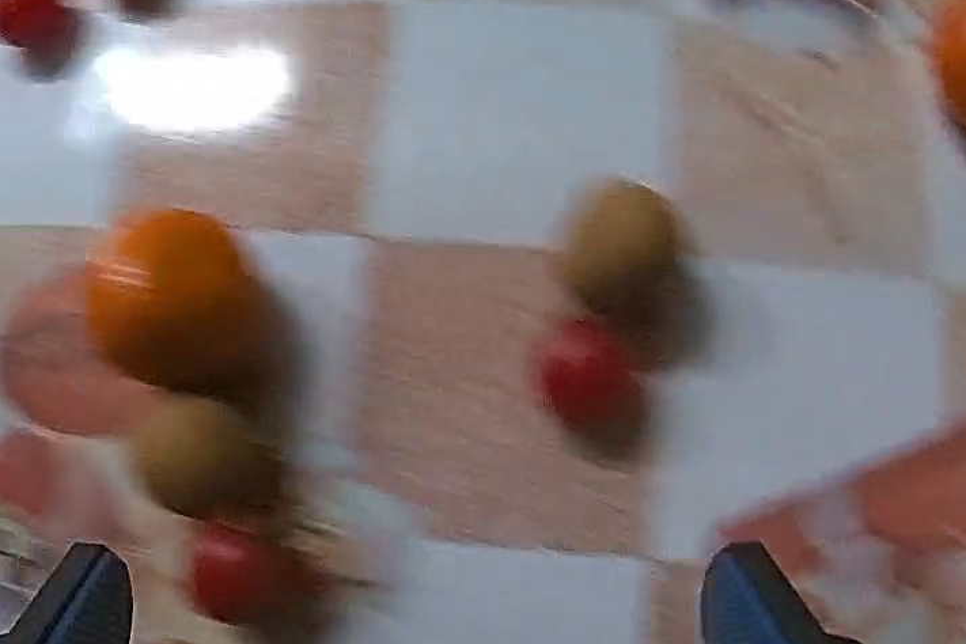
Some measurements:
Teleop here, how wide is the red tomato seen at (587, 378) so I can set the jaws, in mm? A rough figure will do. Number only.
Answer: 18
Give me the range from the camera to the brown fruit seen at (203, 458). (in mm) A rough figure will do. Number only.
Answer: 154
